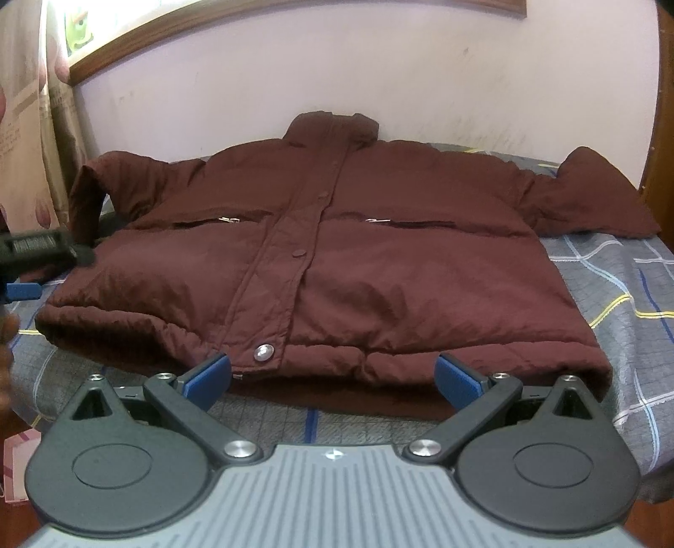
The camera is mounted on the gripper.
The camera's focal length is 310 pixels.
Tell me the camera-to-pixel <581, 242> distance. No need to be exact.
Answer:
34 cm
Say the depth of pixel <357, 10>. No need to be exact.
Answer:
45 cm
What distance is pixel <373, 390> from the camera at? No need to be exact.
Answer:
21 cm
